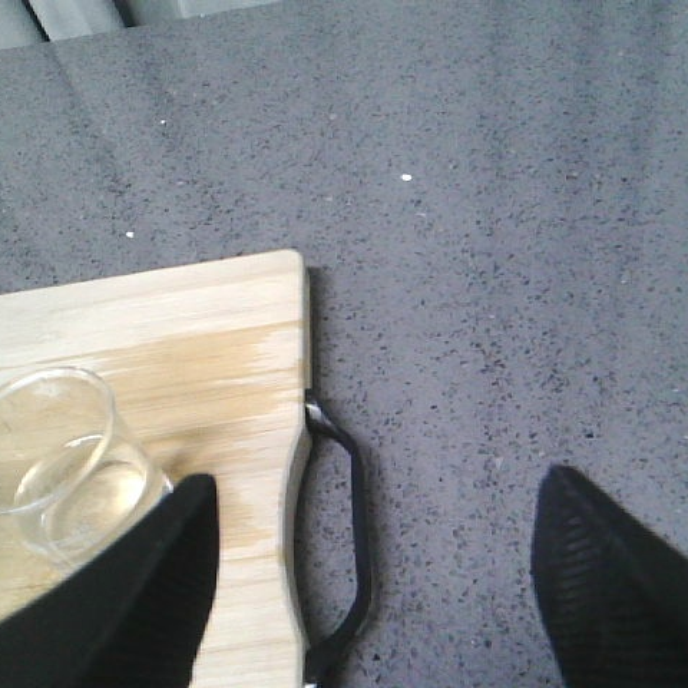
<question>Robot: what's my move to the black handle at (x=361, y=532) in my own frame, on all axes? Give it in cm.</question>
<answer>Left: 0.7 cm, down: 7.7 cm, forward: 9.9 cm.</answer>
